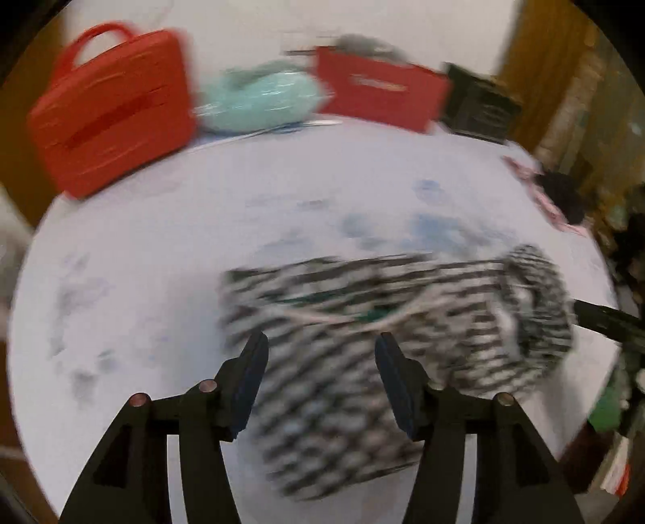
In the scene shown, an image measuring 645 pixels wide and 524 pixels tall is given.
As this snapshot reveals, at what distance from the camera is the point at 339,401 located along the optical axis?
0.614ft

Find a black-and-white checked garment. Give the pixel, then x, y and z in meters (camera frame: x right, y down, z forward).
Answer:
(387, 323), at (0.064, 0.047, 0.223)

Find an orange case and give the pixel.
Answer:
[113,105]

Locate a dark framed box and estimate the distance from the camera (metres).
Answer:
[480, 109], 0.431 metres

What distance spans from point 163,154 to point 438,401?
0.490 meters

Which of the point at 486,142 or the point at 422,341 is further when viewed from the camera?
the point at 486,142

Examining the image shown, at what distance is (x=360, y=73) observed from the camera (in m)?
0.382

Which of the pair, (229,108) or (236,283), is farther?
(229,108)

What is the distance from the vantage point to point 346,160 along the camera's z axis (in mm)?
368

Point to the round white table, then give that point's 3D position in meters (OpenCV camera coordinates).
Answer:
[121,258], at (-0.261, -0.019, 0.252)

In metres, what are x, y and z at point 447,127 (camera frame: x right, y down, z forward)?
(0.330, -0.375, 0.497)

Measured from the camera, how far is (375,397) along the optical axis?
0.190m

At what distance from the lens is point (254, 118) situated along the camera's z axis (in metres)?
0.369

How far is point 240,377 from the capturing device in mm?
83

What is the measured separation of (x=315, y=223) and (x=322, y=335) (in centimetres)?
14.2

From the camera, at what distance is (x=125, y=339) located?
205 mm

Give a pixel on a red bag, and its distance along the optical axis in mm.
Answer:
(383, 93), 408 mm

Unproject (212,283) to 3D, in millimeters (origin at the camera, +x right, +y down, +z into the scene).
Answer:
(-114, 12, 249)

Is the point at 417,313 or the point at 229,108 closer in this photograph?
the point at 417,313

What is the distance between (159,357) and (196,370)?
4.5 cm

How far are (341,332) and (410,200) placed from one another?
8.79 inches

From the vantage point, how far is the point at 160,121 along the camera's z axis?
11.27 inches
